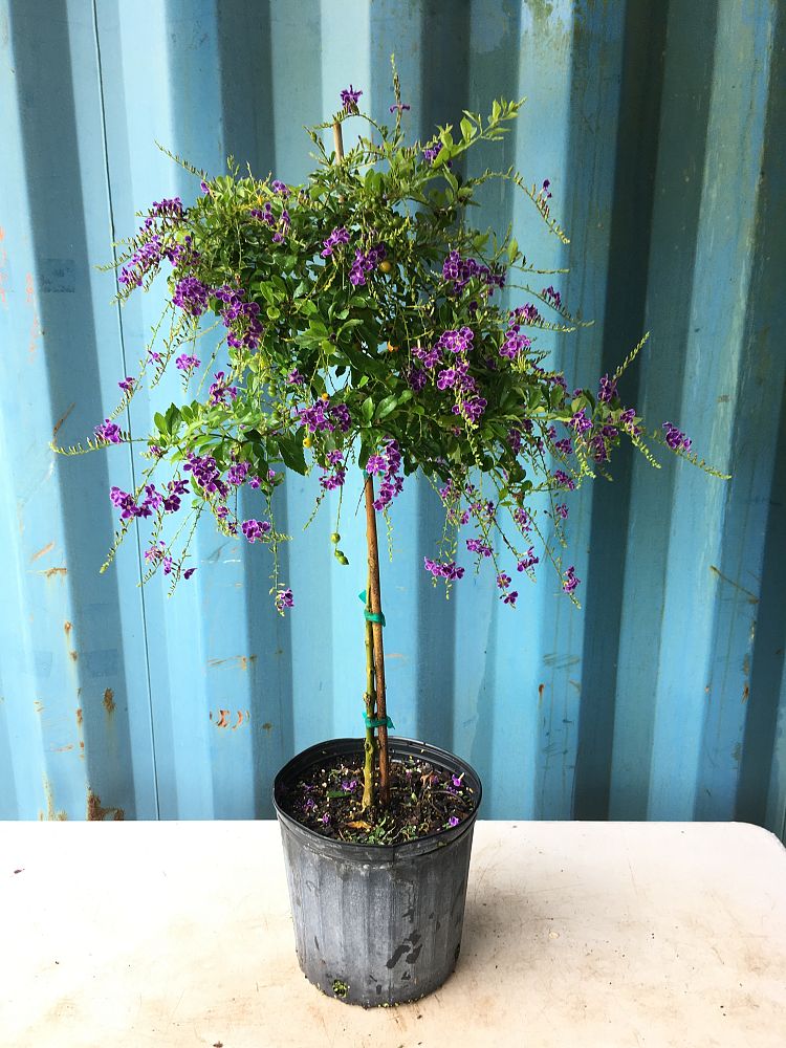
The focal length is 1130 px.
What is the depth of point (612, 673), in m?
1.73
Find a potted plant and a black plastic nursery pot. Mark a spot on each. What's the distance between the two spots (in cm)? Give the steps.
Potted plant: pixel (385, 402), depth ≈ 115.9 cm
Black plastic nursery pot: pixel (376, 893), depth ≈ 127.8 cm
Gap across the image ≈ 54.2 cm
Depth gap = 127.8 - 115.9 = 11.9 cm
Distance = √(gap across the image² + depth gap²) = √(54.2² + 11.9²) = 55.5 cm
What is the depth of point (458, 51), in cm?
153.4
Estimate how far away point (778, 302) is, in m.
1.60
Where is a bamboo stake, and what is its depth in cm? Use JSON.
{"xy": [375, 629], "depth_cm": 134.7}
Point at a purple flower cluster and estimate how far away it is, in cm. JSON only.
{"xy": [387, 473], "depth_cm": 118.7}
